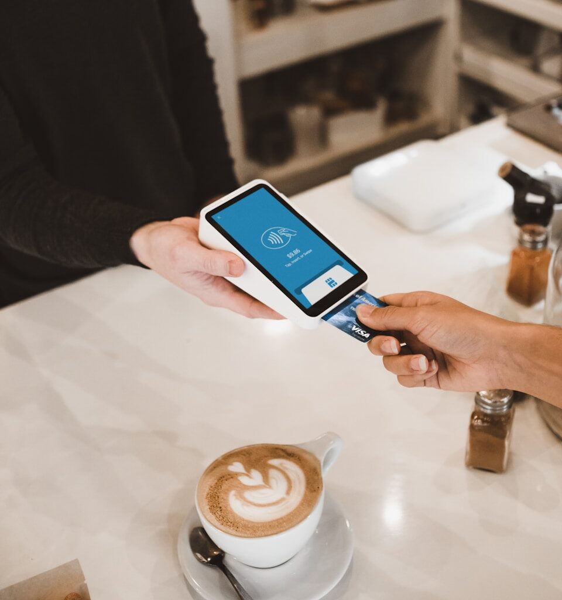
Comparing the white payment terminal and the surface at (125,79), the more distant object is the surface at (125,79).
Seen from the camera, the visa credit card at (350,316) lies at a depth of 40.0 inches.
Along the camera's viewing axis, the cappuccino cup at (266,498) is 36.6 inches out.
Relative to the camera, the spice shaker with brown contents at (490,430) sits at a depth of 39.8 inches.
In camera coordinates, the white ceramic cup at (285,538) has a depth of 35.6 inches.
